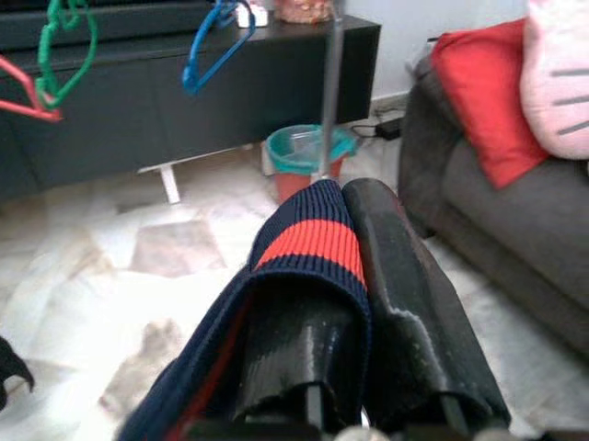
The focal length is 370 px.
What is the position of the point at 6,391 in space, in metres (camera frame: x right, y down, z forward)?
(-0.632, 0.388, 0.809)

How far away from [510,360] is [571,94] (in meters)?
0.624

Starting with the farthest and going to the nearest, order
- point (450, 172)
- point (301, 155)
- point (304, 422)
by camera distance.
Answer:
point (301, 155), point (450, 172), point (304, 422)

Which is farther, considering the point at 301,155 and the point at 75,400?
the point at 301,155

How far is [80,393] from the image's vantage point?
842 mm

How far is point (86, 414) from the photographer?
80.7 centimetres

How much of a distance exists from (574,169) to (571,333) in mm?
372

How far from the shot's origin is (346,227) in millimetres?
70

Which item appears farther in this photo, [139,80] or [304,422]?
[139,80]

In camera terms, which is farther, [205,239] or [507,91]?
[205,239]

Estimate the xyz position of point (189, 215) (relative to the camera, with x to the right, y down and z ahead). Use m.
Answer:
(-0.382, 0.002, 1.328)

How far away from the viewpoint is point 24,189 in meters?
1.036

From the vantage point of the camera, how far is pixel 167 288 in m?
1.074

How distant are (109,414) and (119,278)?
39.9 centimetres

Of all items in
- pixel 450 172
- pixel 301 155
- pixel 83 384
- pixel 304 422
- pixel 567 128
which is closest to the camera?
pixel 304 422

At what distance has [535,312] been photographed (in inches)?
35.70

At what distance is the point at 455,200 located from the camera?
1.008m

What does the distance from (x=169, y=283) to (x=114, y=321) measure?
0.173 m

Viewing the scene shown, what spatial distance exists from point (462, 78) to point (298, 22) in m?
0.670

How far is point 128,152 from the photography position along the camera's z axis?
1.109 metres

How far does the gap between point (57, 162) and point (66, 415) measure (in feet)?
2.129

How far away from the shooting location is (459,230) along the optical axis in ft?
3.434

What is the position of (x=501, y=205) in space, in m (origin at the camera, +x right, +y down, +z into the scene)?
(0.485, -0.022, 0.879)
